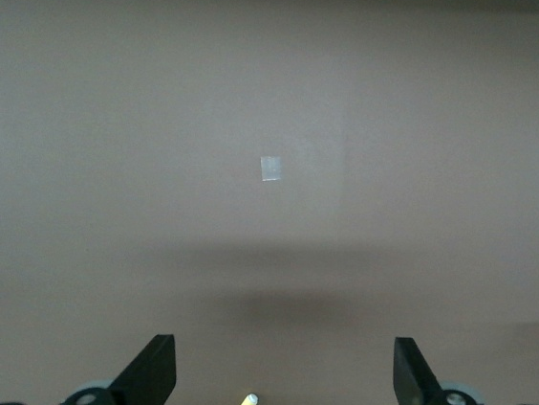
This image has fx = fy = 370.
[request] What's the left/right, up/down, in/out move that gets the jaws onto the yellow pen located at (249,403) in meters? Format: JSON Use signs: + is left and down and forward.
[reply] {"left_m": 0.066, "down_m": 0.220, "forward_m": 0.290}
